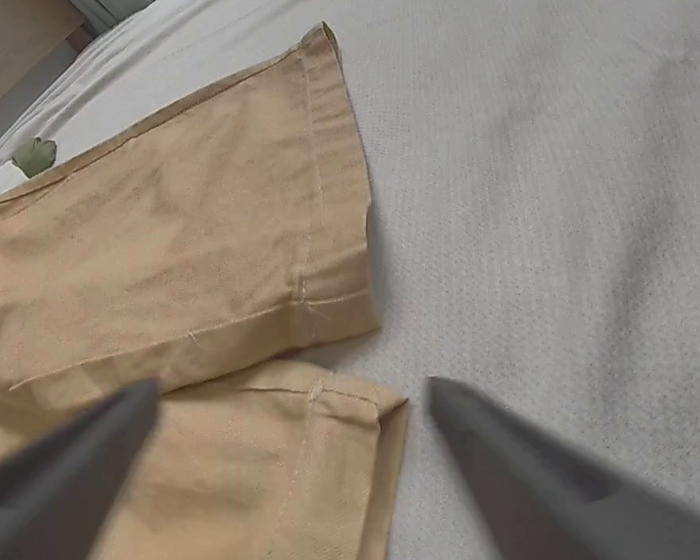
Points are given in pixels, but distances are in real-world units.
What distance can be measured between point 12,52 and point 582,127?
55.61 inches

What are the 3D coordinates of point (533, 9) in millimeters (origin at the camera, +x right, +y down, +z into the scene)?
(100, -131, 174)

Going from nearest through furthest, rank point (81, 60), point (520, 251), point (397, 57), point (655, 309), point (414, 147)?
point (655, 309), point (520, 251), point (414, 147), point (397, 57), point (81, 60)

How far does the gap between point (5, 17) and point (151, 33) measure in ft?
2.372

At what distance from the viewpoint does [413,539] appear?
95 mm

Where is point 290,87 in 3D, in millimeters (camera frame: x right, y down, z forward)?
(-36, -120, 239)

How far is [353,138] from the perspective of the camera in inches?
7.21

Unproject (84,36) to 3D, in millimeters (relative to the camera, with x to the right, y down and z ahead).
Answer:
(-921, -808, 1069)

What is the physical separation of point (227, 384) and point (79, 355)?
59 mm

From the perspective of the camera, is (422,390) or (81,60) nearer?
(422,390)

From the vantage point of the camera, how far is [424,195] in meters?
0.148

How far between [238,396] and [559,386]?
0.283ft

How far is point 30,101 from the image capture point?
3.160 feet

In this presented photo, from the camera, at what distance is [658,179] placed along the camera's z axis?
10.8 centimetres

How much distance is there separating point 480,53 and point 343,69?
8.6 centimetres

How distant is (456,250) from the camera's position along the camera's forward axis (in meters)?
0.130

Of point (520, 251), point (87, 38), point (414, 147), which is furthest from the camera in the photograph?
point (87, 38)

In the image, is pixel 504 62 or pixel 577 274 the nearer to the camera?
pixel 577 274

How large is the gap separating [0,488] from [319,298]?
0.285 feet

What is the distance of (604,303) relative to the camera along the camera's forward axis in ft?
0.334

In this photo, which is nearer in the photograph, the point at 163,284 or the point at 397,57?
the point at 163,284

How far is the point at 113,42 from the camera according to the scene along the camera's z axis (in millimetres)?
844

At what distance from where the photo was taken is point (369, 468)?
0.101 m
